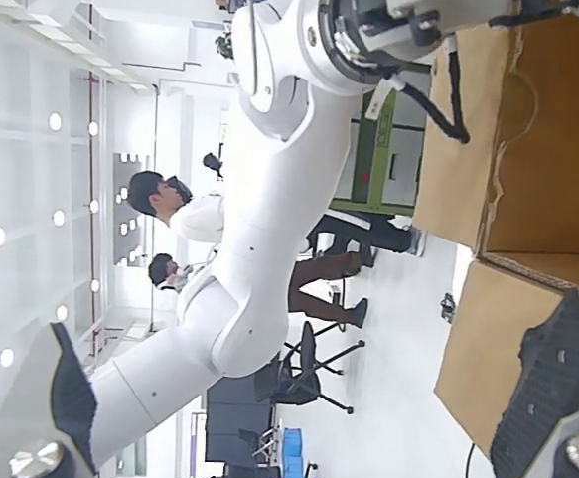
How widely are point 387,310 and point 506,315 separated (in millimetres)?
2652

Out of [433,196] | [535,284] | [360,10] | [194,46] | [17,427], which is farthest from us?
[194,46]

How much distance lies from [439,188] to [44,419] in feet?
1.35

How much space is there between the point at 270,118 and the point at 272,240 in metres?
0.10

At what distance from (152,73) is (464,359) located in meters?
6.96

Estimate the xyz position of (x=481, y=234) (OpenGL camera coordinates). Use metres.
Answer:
(0.152, 0.004, -0.374)

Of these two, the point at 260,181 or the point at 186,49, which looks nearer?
the point at 260,181

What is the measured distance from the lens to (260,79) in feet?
1.19

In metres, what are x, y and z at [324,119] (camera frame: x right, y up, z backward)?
(0.023, 0.083, -0.347)

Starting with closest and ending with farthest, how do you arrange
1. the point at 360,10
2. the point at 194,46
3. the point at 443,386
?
1. the point at 360,10
2. the point at 443,386
3. the point at 194,46

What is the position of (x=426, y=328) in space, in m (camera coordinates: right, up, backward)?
(0.669, -0.447, -2.302)

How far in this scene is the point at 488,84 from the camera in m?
0.37

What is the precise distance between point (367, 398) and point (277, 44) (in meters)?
3.04

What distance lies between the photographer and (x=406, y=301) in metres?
2.62

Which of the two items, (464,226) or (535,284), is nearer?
(535,284)

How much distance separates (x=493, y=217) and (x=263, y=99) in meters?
0.20

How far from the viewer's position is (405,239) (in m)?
2.48

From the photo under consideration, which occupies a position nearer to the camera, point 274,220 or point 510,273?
point 510,273

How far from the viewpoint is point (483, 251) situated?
371mm

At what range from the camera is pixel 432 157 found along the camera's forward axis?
0.46m

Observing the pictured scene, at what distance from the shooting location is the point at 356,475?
310.1 centimetres

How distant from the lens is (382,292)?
9.989ft

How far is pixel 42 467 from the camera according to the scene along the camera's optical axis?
0.08 meters
